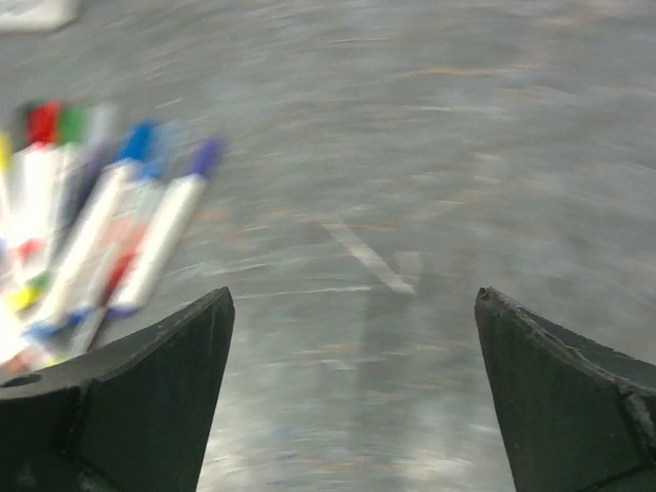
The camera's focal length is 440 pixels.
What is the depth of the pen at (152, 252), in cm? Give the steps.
Actual size ≈ 12.7 cm
Endpoints: (118, 318), (212, 138)
Size in pixels = √((212 − 118)² + (318 − 138)²) = 203 px
Distance = focal length × actual size ÷ size in pixels = 440 × 12.7 ÷ 203 = 27.5 cm
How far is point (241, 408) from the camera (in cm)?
24.7
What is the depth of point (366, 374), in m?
0.249
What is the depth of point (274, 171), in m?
0.285
